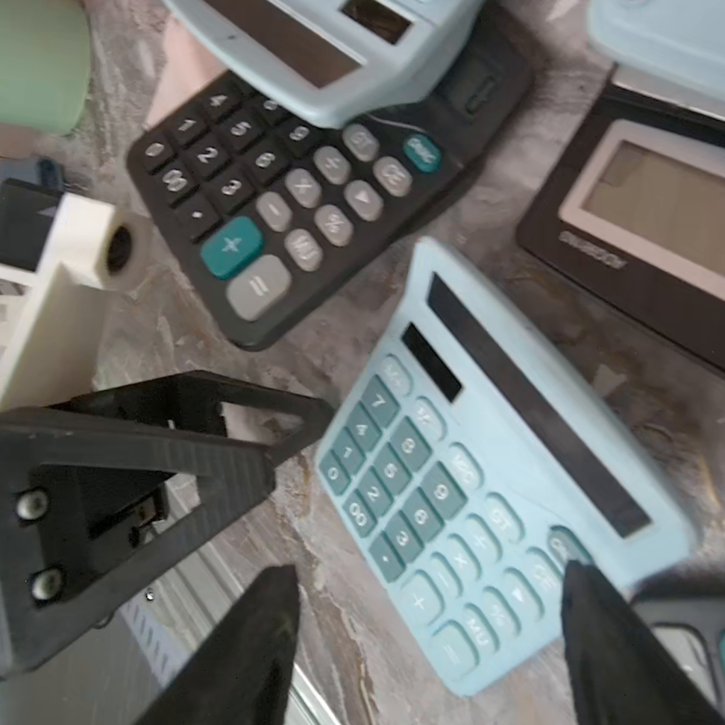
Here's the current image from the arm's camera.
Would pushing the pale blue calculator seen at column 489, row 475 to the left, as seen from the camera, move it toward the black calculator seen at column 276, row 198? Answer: yes
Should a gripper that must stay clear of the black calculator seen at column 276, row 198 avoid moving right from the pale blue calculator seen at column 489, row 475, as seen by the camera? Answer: no
